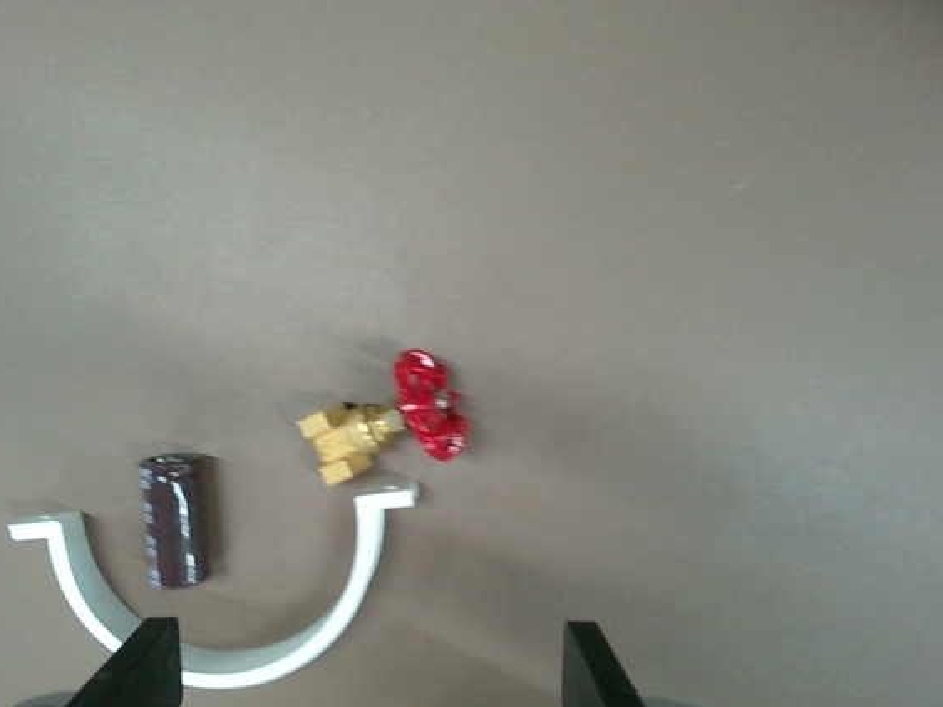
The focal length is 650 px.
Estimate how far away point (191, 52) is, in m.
0.304
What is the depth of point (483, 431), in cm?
31.5
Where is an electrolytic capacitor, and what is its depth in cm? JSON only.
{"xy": [178, 521], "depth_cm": 30.6}
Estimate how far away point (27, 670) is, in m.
0.346
